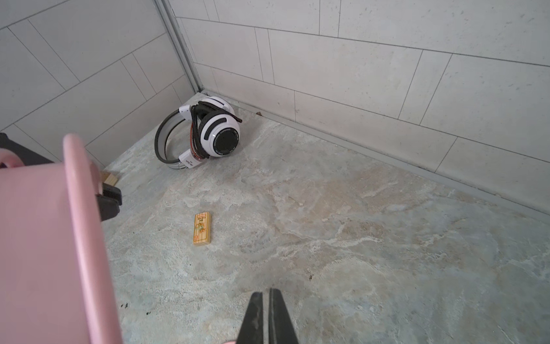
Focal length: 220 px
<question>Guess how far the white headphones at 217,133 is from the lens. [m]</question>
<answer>Roughly 0.472 meters.</answer>
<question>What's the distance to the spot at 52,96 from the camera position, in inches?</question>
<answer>Roughly 19.6 inches.</answer>
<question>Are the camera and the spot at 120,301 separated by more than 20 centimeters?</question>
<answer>Yes.</answer>
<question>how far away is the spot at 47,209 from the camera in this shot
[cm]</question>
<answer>Roughly 9.9 centimeters.</answer>
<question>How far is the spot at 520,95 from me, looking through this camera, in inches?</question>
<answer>Roughly 12.5 inches.</answer>
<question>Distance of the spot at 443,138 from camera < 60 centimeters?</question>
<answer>Yes.</answer>
